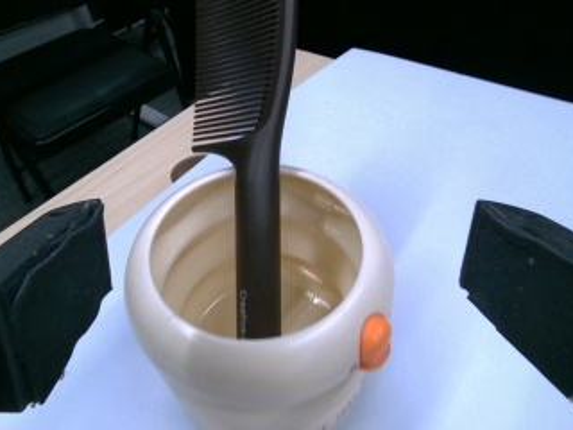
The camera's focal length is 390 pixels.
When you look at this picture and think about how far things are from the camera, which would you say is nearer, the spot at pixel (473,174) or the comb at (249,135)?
the comb at (249,135)
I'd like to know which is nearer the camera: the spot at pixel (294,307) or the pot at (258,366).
the pot at (258,366)
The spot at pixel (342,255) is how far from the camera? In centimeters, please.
17.9 centimetres
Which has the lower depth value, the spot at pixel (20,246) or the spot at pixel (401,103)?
the spot at pixel (20,246)
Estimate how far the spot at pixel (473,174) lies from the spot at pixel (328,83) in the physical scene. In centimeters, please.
17.7 centimetres
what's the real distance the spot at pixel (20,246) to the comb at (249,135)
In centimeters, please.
8.7 centimetres
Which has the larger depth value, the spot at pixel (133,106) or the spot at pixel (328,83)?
the spot at pixel (133,106)
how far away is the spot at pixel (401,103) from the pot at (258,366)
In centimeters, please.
33.1 centimetres
